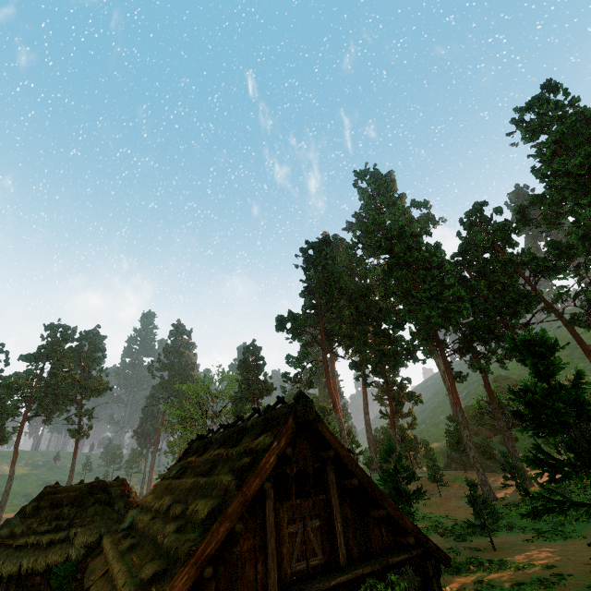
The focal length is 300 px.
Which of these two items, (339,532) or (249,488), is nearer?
(249,488)

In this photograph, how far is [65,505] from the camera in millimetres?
15828

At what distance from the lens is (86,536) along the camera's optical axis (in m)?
14.1

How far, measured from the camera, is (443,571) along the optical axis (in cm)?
1501

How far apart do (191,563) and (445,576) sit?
15.2 m

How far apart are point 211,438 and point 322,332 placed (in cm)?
3025

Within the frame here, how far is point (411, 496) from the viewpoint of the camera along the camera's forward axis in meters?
19.2

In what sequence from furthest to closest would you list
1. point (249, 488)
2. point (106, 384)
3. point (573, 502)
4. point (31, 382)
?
point (106, 384)
point (31, 382)
point (573, 502)
point (249, 488)

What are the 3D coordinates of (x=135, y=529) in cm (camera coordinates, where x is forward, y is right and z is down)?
(1122, -608, 889)

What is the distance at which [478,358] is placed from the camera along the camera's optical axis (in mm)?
32406

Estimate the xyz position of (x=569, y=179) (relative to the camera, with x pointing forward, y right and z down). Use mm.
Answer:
(30734, 28477, -12054)

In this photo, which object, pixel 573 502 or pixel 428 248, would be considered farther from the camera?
pixel 428 248

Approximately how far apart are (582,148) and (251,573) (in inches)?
1768

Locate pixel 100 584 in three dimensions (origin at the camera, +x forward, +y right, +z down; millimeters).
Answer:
(8758, -5788, 8580)

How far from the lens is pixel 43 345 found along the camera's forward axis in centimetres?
6012

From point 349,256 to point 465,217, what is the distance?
1987 centimetres

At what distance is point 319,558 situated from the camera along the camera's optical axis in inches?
300

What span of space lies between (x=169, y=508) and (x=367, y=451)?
35828 mm

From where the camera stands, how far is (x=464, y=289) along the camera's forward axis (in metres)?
30.4

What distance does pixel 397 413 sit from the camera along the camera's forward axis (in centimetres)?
5225

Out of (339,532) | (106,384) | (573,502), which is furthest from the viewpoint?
(106,384)

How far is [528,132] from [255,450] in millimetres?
59602
